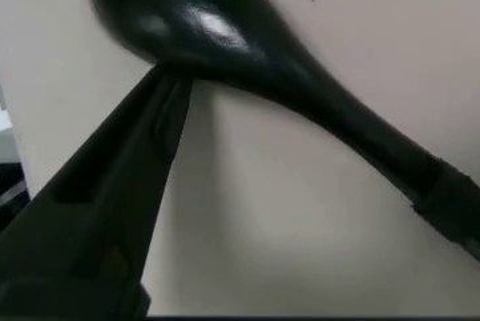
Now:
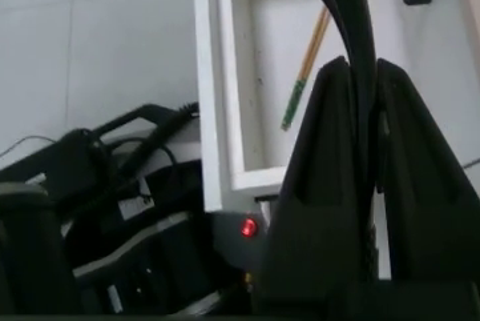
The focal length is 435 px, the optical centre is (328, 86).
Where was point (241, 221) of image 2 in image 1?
hidden
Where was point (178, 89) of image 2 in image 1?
hidden
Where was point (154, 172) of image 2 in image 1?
out of view
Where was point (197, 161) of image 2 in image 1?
hidden
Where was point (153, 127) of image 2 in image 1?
out of view
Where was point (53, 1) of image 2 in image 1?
out of view
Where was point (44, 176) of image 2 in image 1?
out of view
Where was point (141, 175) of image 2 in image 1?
out of view
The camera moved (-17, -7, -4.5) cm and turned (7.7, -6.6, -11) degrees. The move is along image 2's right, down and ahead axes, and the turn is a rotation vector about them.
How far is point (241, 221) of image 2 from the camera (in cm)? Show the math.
In image 1: hidden, so can't triangulate
Depth ≈ 72.1 cm
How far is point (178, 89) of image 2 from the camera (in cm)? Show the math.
In image 1: hidden, so can't triangulate
Depth ≈ 105.0 cm
